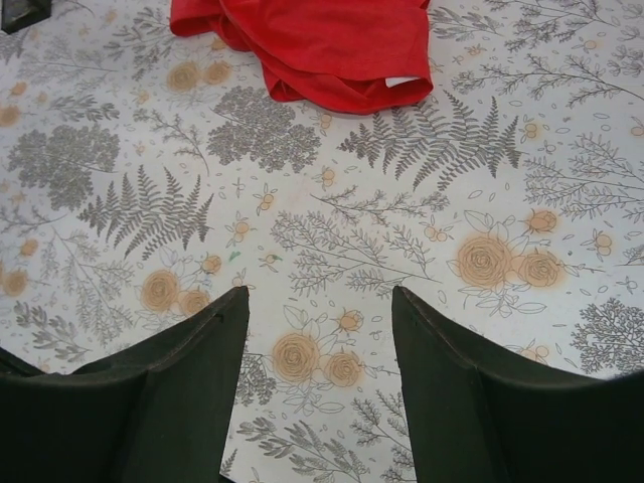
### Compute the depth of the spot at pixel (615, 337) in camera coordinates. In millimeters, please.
281 millimetres or so.

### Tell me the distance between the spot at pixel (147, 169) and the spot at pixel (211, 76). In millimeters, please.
It's about 122 millimetres.

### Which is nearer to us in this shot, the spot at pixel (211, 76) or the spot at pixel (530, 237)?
The nearer one is the spot at pixel (530, 237).

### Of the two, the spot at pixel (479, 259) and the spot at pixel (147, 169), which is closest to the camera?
Pretty sure it's the spot at pixel (479, 259).

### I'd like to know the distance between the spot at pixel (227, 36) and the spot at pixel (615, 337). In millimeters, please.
451 millimetres or so.

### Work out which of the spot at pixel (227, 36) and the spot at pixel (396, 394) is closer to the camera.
Going with the spot at pixel (396, 394).

